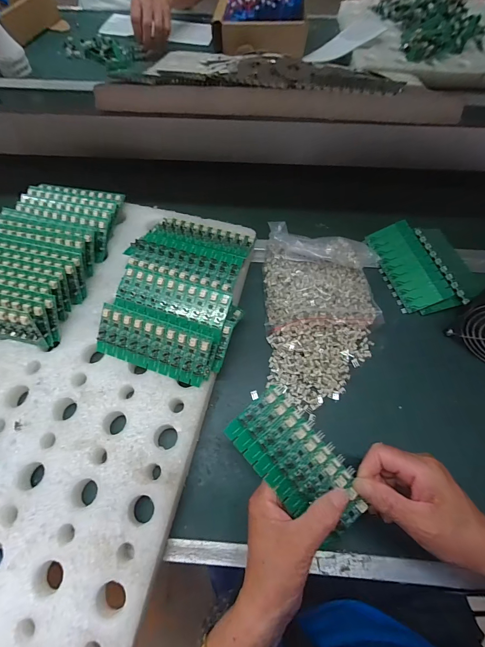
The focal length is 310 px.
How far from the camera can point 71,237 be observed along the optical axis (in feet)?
1.32

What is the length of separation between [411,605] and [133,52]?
1200 mm

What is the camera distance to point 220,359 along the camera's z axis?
36.9cm

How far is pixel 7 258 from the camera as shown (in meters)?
0.38

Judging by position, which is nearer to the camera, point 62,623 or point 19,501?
point 62,623

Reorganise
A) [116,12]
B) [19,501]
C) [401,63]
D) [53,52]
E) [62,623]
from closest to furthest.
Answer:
[62,623]
[19,501]
[401,63]
[53,52]
[116,12]

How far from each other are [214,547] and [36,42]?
1.15 metres

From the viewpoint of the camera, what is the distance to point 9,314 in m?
0.34

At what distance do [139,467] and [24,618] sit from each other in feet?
0.47

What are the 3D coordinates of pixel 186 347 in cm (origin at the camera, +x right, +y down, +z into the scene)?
(-6.4, 2.7, 35.5)

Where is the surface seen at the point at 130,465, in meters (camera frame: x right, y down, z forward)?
(-0.117, 0.147, 0.322)

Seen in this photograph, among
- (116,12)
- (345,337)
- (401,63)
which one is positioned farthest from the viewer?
(116,12)

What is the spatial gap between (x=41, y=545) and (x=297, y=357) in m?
0.33

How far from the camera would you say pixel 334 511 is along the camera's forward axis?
25.2cm

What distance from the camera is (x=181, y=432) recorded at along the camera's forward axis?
33.7 centimetres

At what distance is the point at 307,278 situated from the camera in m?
0.42

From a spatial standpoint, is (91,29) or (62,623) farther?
(91,29)

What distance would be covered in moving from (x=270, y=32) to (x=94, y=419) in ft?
2.83

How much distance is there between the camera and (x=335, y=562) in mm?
314

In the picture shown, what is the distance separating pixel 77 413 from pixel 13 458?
0.237ft

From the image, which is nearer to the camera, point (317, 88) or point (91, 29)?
point (317, 88)

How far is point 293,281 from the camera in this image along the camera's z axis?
0.43m

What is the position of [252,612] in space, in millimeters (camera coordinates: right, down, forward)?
(8, 222, 240)
